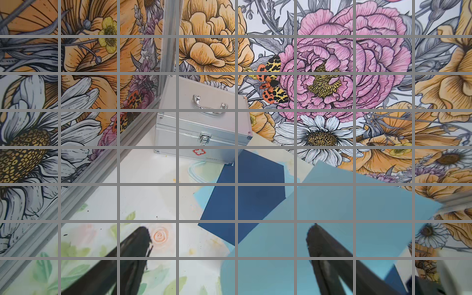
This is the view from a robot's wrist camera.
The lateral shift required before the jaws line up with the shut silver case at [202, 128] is 73 millimetres to the left.
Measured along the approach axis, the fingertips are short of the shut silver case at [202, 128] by 327 millimetres.
